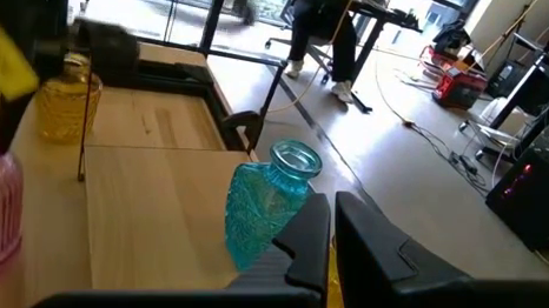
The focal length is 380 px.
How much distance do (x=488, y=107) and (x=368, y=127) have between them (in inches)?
68.83

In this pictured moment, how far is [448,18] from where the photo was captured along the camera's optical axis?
182.58 inches

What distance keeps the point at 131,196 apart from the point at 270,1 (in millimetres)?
3496

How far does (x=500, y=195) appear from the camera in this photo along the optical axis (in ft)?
8.551

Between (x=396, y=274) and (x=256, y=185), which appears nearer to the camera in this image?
(x=396, y=274)

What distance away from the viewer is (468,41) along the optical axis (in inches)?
184.75

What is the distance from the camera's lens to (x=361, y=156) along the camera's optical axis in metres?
2.563

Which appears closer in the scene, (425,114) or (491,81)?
(425,114)

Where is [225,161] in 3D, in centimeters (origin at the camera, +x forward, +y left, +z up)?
(49.3, 6.2, -0.9)

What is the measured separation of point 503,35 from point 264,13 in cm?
317.3

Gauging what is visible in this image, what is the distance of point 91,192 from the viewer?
38.3cm

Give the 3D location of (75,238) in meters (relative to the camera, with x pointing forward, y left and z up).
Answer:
(0.387, 0.195, -0.083)

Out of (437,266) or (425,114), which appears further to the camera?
(425,114)

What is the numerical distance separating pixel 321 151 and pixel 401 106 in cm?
157.7

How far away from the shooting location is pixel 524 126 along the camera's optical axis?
3.351 m

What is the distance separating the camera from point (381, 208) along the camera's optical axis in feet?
7.049

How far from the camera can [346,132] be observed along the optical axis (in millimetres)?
2794

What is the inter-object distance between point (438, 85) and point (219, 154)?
439.9 cm

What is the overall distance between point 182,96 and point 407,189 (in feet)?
6.671

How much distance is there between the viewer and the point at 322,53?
3.519m

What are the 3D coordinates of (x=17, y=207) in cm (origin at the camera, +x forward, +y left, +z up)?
(29.4, 19.1, -4.0)

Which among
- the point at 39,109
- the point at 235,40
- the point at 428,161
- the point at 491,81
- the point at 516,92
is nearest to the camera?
the point at 39,109

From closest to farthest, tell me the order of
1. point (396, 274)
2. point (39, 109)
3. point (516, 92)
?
point (396, 274) < point (39, 109) < point (516, 92)
